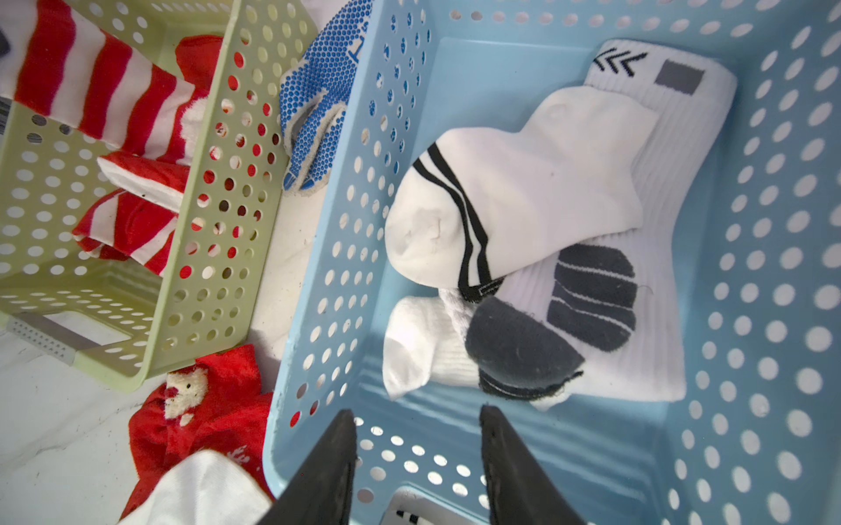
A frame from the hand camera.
is the gripper right of the blue basket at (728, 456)
(Y/N) Answer: N
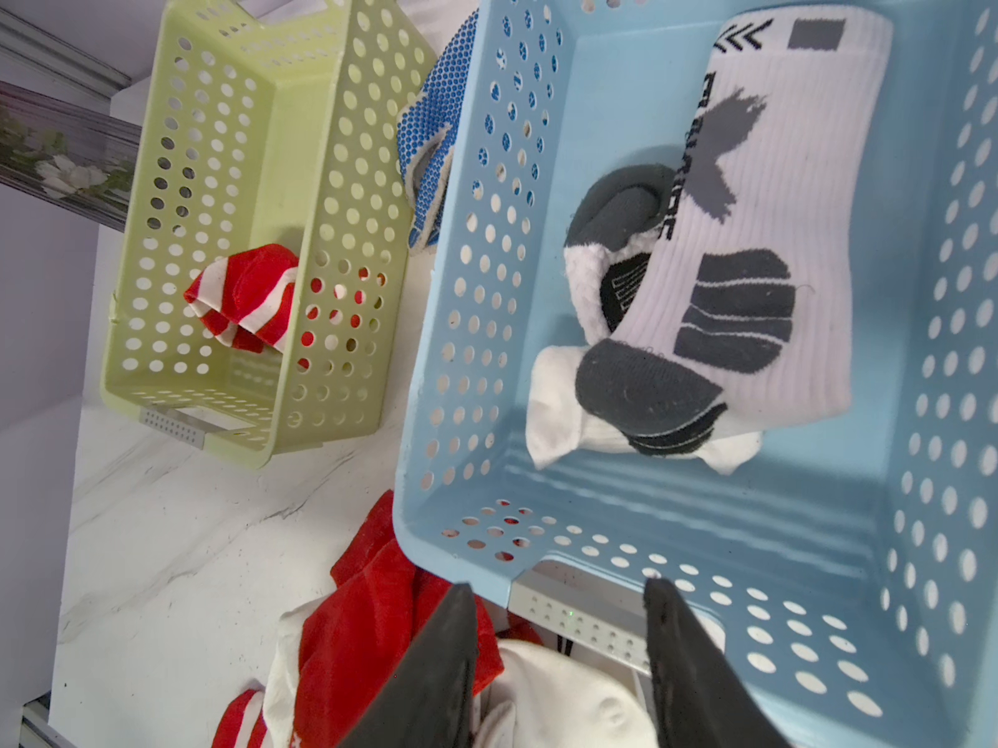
is the gripper right of the blue basket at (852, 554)
(Y/N) Answer: N
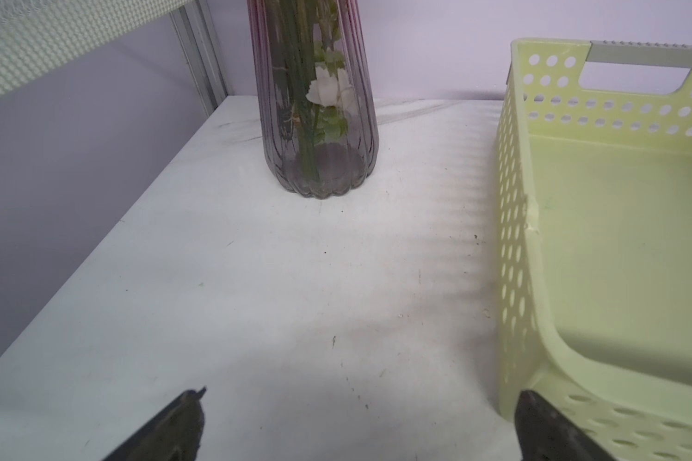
is the gripper right of the green basket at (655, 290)
(Y/N) Answer: N
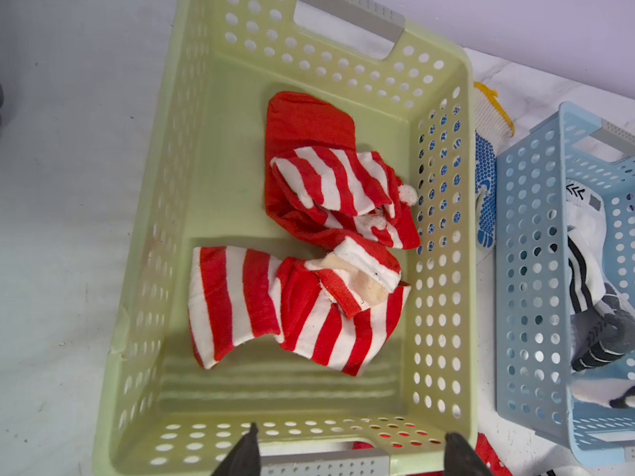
is the gripper right of the yellow basket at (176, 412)
(Y/N) Answer: Y
